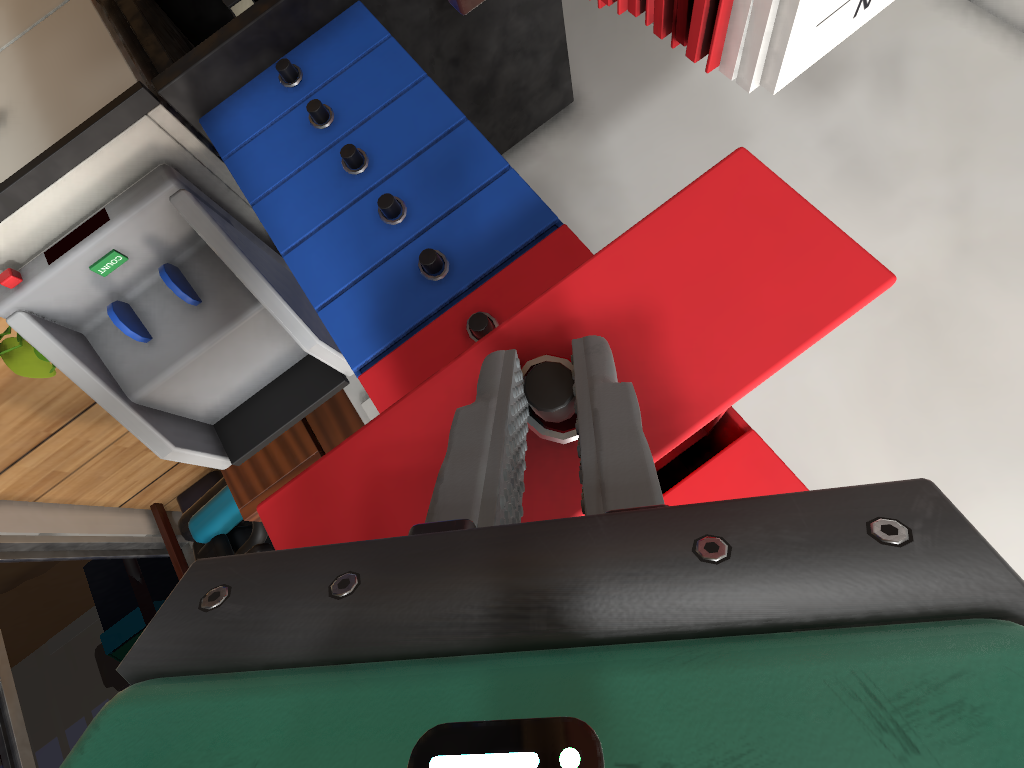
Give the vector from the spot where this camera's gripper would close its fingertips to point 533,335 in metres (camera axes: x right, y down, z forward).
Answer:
(-0.004, -0.013, 0.016)

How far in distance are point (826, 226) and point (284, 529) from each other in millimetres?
203

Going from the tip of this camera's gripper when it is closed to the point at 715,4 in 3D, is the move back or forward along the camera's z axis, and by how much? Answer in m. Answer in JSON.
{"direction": "forward", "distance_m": 0.137}

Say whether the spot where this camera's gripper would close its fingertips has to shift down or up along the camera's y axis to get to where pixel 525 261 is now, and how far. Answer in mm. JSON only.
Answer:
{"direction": "up", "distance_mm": 95}

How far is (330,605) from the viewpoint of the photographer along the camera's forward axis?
7.3cm

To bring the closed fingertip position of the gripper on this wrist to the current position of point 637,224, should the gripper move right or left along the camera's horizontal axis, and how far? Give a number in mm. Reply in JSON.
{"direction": "right", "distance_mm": 32}

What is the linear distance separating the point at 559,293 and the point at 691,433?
6.3 centimetres

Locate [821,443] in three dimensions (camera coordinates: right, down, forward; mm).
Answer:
(384, 74, 663)

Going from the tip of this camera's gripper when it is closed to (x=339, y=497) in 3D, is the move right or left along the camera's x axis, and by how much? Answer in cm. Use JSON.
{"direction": "left", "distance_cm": 6.9}

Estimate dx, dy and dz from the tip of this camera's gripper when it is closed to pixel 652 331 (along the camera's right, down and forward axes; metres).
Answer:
(0.034, -0.013, 0.008)

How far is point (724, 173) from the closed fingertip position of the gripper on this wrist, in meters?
0.09

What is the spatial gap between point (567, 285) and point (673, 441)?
63 mm

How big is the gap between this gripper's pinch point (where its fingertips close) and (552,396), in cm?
1.1

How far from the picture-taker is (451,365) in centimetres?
18.4

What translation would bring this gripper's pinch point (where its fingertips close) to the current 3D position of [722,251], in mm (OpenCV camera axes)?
(58, -40, 11)

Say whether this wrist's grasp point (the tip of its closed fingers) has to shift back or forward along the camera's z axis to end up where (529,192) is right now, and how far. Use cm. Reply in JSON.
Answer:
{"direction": "forward", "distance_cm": 28.6}

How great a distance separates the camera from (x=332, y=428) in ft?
3.42

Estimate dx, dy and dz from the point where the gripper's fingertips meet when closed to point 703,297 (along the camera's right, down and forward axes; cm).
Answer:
(5.0, -2.4, 0.8)

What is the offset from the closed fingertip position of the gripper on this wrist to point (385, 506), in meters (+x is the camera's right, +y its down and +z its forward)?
(-0.053, 0.044, 0.010)

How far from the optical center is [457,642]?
0.06m
